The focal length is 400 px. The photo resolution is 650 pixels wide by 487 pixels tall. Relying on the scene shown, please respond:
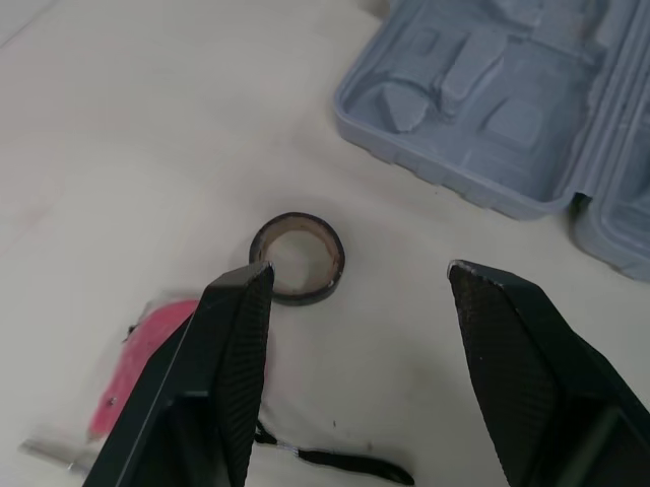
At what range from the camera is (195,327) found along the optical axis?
0.069 meters

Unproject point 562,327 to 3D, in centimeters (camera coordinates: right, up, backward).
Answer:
(4.0, -1.4, -6.7)

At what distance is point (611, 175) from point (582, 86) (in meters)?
0.060

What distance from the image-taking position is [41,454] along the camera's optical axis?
154 millimetres

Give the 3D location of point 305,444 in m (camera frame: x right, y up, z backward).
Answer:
(-0.009, -0.081, -0.159)

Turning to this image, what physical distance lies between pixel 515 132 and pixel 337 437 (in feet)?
0.556

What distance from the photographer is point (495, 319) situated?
7.8 centimetres

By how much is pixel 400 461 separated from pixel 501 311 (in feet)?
0.352

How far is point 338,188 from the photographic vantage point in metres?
0.198

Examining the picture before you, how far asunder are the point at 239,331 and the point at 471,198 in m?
0.152

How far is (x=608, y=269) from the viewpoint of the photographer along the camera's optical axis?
18.3cm

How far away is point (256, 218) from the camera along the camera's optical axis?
192mm

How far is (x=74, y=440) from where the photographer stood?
0.156m

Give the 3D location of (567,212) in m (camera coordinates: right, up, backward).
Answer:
(0.117, 0.014, -0.193)

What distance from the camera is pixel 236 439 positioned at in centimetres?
6.9

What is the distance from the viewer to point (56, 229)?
19.0cm

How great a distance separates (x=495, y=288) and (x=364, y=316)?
100 mm

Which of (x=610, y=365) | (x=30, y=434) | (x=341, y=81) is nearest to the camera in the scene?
(x=610, y=365)

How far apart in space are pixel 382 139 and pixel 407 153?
1.4 cm

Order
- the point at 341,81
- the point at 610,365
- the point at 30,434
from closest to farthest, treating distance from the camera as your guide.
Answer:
the point at 610,365, the point at 30,434, the point at 341,81

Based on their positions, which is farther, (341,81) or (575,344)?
(341,81)

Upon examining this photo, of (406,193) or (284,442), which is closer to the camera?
(284,442)

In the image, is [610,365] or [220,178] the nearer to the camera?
[610,365]
